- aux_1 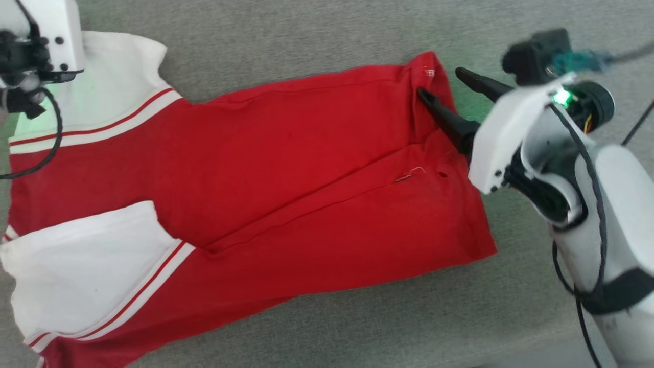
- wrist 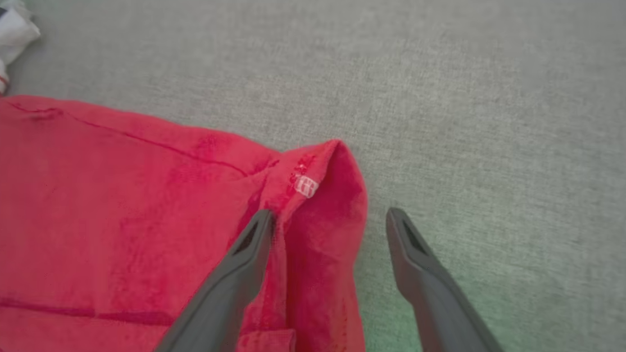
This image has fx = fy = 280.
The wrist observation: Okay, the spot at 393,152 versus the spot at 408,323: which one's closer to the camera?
the spot at 408,323

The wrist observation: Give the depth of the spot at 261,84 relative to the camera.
6.5in

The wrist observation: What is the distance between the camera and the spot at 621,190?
4.5in

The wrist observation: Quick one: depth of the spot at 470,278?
4.4in

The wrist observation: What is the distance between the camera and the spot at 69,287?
4.9in

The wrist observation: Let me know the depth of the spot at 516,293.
4.2in

